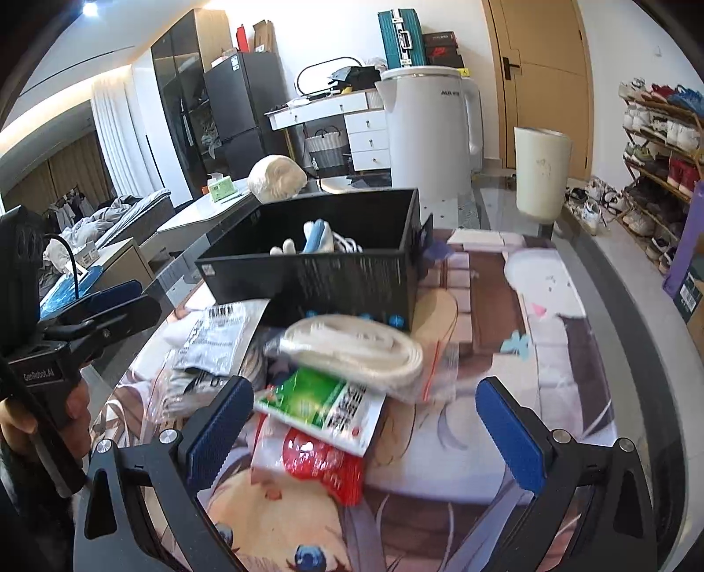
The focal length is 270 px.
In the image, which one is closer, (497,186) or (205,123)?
(497,186)

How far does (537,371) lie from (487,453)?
7.0 cm

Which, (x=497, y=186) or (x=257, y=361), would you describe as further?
(x=497, y=186)

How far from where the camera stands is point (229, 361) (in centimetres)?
16.2

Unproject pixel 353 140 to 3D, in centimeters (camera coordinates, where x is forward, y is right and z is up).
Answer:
(180.4, -9.1, 126.8)

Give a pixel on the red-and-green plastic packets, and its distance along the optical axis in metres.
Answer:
(321, 423), 0.128 metres

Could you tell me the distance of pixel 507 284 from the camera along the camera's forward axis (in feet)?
0.744

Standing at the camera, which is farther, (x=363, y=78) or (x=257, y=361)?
(x=363, y=78)

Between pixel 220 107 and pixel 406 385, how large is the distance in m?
2.781

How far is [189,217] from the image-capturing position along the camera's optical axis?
1.041 m

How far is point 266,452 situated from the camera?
12.3cm

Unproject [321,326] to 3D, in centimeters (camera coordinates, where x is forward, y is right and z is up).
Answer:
(17.3, -2.8, -1.4)

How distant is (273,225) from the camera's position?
11.40 inches

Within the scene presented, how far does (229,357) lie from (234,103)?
2.569 meters

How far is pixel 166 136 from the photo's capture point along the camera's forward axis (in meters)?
2.008

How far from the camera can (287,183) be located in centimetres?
51.7

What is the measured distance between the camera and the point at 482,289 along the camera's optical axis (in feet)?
0.744

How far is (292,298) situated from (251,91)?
8.086 ft
